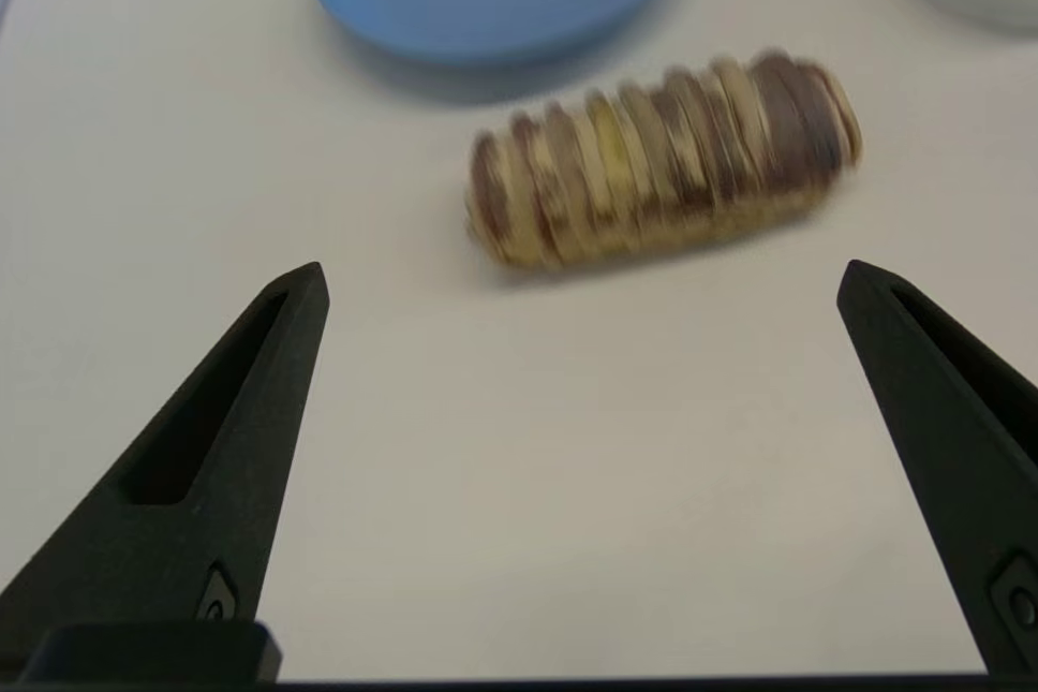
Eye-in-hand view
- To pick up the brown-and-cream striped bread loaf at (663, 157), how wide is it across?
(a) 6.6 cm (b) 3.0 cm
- a
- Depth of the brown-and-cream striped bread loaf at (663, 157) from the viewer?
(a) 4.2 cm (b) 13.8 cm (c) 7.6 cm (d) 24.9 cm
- d
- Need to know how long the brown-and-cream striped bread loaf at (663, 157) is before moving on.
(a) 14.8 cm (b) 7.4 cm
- a
